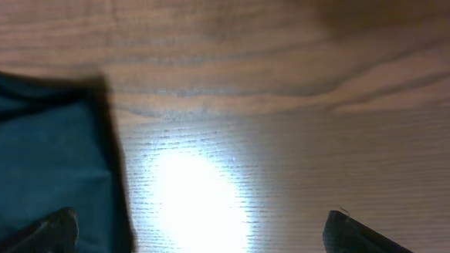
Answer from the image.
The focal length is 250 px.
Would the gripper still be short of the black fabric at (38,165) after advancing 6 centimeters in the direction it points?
yep
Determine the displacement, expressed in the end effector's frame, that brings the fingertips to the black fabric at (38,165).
15.8 centimeters to the left; 5.4 centimeters down; 13.6 centimeters forward
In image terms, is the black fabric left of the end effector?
yep
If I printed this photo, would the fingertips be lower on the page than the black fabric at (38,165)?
yep
